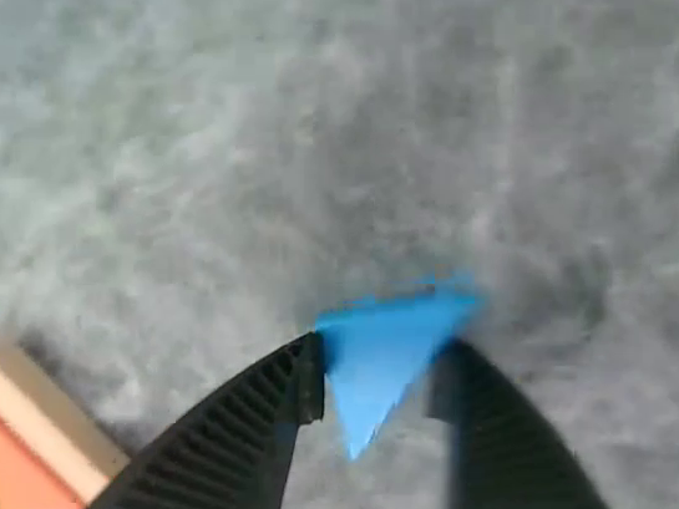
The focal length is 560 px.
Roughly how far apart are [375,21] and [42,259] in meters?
0.093

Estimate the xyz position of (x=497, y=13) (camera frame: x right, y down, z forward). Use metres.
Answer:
(0.030, -0.046, 0.106)

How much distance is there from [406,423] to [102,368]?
0.075 meters

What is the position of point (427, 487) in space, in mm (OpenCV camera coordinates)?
(21, 56, 132)

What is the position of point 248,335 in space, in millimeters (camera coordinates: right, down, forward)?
(-21, 19, 131)

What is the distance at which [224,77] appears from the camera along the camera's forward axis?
0.118 metres

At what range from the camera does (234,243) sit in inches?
4.97

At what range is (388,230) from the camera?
119mm

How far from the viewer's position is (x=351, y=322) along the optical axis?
0.397 ft

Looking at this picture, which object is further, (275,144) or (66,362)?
(66,362)

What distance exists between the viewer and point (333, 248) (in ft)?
0.402

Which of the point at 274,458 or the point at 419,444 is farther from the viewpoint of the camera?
the point at 419,444

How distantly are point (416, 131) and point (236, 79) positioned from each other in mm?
39

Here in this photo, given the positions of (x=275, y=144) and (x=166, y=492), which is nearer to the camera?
(x=166, y=492)

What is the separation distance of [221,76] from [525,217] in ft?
0.226

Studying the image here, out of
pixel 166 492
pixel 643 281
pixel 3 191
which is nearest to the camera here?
pixel 166 492

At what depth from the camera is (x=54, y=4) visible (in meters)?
0.121

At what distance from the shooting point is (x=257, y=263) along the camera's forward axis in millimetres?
126

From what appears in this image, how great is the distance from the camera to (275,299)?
128 millimetres

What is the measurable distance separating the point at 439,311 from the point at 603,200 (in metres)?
0.039

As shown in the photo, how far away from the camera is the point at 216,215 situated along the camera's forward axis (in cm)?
12.5

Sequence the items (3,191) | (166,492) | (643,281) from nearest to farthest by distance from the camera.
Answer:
1. (166,492)
2. (643,281)
3. (3,191)

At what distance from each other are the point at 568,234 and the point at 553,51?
3.5cm
